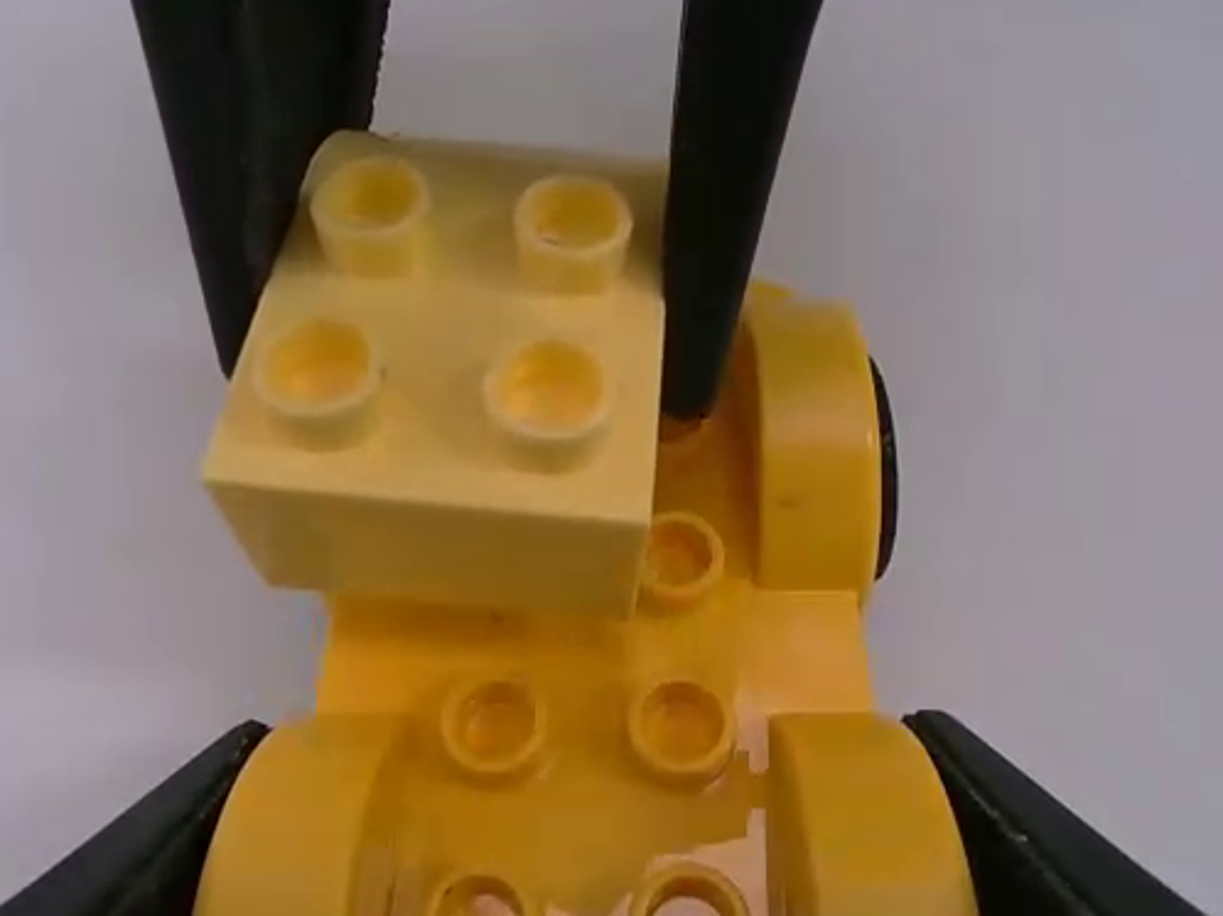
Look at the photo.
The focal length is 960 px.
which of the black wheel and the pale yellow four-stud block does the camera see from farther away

The black wheel.

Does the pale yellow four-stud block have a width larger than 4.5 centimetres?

No.

